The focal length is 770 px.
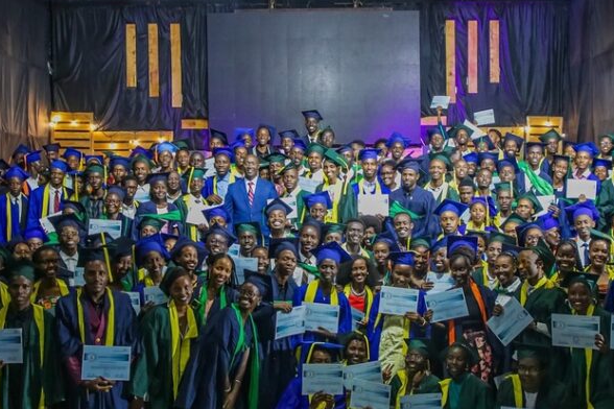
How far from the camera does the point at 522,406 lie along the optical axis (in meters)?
5.08

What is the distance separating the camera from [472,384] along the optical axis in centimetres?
520

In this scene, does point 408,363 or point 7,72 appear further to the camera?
point 7,72

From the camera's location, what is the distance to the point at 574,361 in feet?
16.7

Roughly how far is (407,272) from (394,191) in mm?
3157

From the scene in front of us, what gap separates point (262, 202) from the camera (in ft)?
29.7

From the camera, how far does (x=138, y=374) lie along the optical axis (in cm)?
526

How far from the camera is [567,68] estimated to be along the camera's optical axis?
49.9ft

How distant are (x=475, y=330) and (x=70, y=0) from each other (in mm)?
12752

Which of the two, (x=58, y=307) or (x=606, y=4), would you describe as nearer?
(x=58, y=307)

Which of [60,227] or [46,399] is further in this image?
[60,227]

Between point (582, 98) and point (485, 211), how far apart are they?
25.5 feet

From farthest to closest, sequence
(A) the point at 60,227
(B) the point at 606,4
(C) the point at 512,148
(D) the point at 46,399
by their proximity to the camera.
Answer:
1. (B) the point at 606,4
2. (C) the point at 512,148
3. (A) the point at 60,227
4. (D) the point at 46,399

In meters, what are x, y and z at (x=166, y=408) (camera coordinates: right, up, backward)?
(-0.97, -1.41, -5.33)

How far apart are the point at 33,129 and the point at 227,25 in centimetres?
416

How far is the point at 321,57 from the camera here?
48.0 feet

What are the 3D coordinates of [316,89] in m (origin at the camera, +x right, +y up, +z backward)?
(0.19, 2.21, -14.65)

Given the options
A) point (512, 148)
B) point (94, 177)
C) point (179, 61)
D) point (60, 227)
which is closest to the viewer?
point (60, 227)

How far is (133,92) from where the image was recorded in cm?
1568

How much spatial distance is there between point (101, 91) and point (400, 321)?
1162 cm

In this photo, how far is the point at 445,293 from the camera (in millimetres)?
5278

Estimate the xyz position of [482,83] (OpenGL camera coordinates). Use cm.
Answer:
(355, 243, -1537)

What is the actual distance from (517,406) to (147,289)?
2802 millimetres
